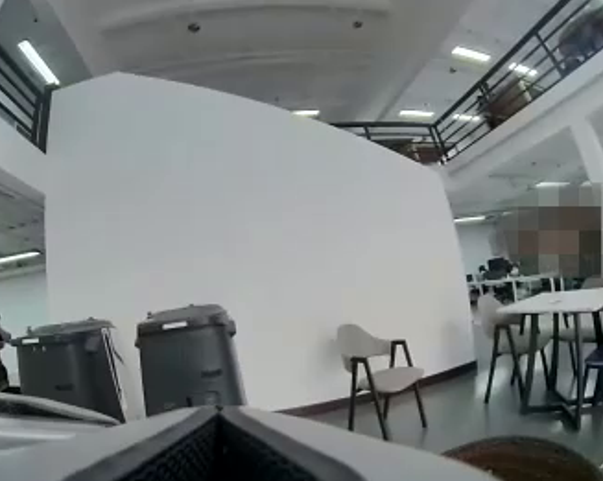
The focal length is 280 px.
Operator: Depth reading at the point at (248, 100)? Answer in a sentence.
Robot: Its depth is about 2.43 m.
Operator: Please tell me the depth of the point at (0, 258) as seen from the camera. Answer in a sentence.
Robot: Its depth is about 2.71 m.
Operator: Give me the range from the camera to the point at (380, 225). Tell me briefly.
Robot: 2.54 m from the camera.
